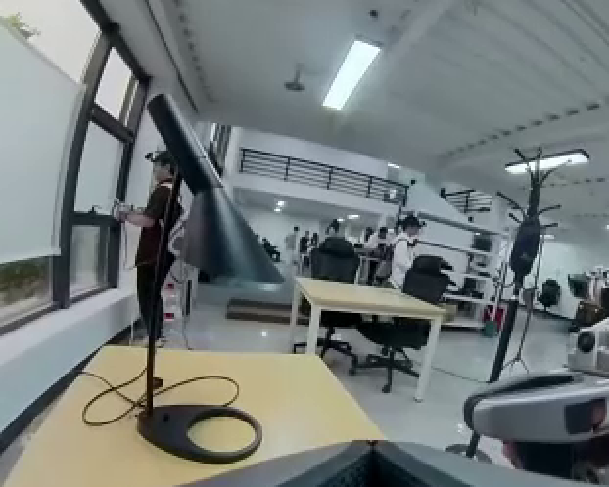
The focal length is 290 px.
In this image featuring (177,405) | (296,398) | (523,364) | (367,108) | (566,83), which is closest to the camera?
(177,405)

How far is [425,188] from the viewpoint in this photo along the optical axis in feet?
16.290

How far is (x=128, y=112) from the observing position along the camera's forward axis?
2.876 m

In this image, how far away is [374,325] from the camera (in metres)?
2.359

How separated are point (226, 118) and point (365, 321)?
3.583m

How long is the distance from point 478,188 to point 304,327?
3.743m

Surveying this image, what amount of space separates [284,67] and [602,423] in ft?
12.056

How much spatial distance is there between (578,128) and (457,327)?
3582 mm

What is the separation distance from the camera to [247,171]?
5.607m

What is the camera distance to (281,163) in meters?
5.526

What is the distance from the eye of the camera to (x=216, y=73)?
344.2 centimetres

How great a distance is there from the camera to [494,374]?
120.4 cm

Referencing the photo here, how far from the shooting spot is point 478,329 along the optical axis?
4.432m

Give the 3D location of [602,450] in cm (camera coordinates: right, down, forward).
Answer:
(19.7, 13.6, 10.3)

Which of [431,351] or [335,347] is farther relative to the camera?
[335,347]

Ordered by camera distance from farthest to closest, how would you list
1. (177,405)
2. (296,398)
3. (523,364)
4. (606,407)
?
(523,364) → (296,398) → (177,405) → (606,407)

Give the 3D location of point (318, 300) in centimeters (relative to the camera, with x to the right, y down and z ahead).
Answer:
(8.0, 35.3, 182.0)

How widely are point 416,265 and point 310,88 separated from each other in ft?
8.163

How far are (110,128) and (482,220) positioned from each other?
5.203m

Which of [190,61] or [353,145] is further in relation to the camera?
[353,145]

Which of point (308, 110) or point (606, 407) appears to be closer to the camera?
point (606, 407)

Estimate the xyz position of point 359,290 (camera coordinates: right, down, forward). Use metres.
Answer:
(0.441, 0.379, 2.346)

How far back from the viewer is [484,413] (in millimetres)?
136
